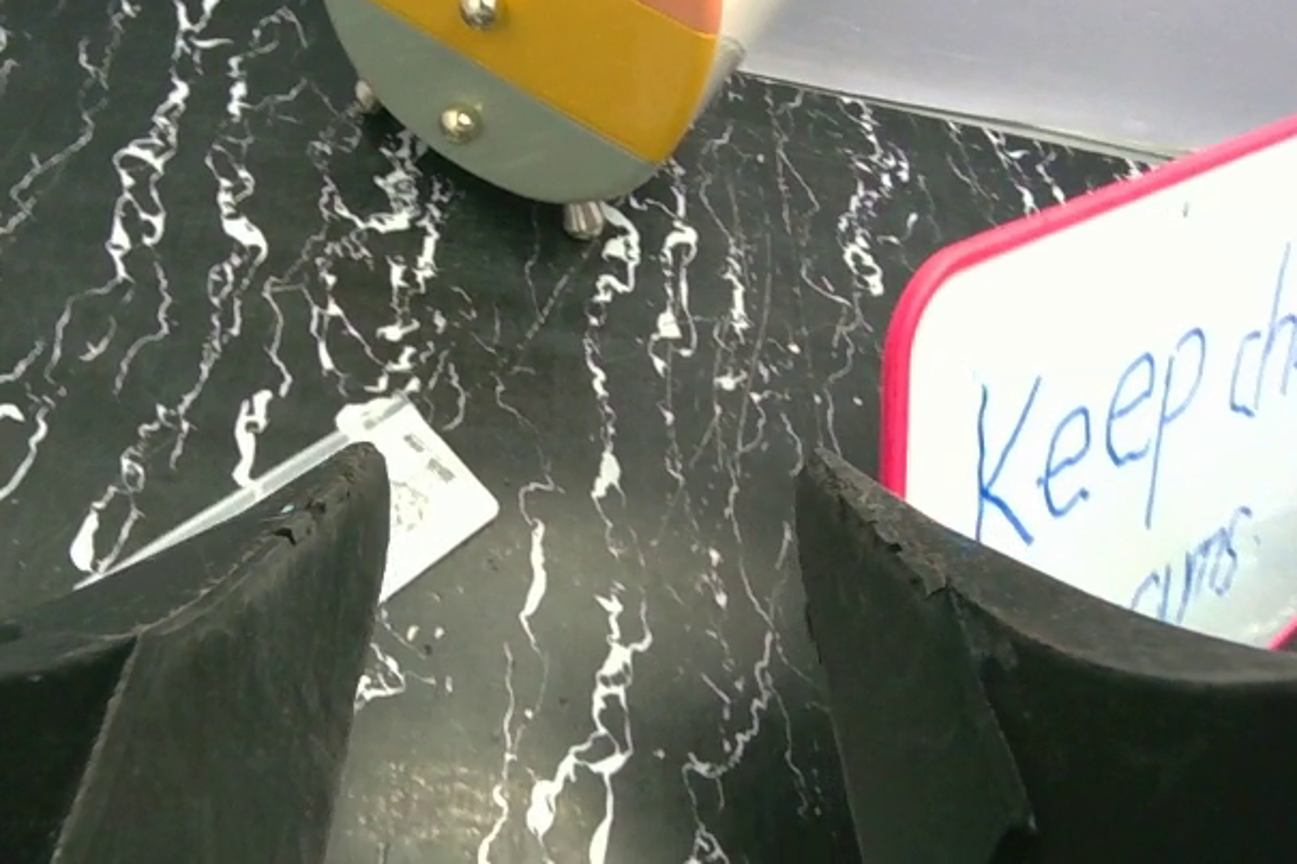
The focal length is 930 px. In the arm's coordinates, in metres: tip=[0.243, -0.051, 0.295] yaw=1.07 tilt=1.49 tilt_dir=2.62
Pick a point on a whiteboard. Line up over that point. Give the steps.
Whiteboard: at (1152, 344)
Going straight down, the gripper lands at: (423, 793)
Gap right in the image ≈ 0.212 m
Gap up in the image ≈ 0.111 m
Image right, in the arm's axes = (cos(yaw), sin(yaw)) = (cos(1.07), sin(1.07)) = (0.480, 0.877)
Image up, in the arm's axes = (-sin(yaw), cos(yaw)) = (-0.877, 0.480)
Move = gap right · image right + gap up · image up = 0.212 · (0.480, 0.877) + 0.111 · (-0.877, 0.480) = (0.004, 0.239) m
Target = tip + move = (0.243, -0.051) + (0.004, 0.239) = (0.247, 0.188) m
Distance to move = √(0.004² + 0.239²) = 0.239 m
Lined up before moving (within 0.02 m)? 0.239 ≥ 0.02, so no
